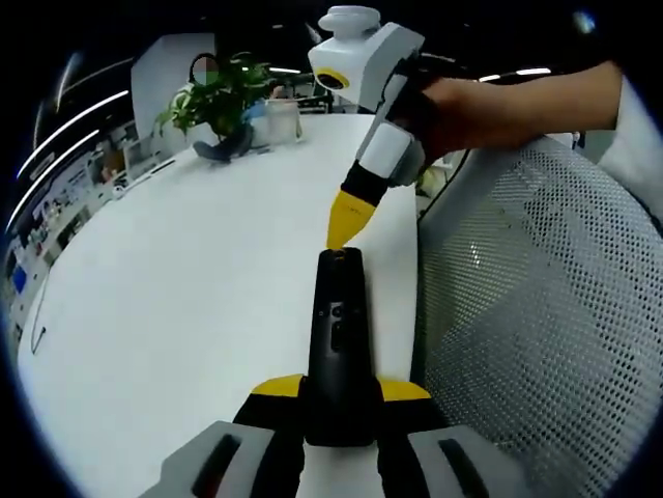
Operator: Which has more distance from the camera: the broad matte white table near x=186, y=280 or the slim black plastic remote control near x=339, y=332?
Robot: broad matte white table
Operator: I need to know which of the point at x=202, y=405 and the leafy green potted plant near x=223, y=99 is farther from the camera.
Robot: leafy green potted plant near x=223, y=99
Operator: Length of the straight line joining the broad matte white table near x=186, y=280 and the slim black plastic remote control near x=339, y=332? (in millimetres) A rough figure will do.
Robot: 174
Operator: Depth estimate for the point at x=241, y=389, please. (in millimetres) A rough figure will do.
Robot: 119
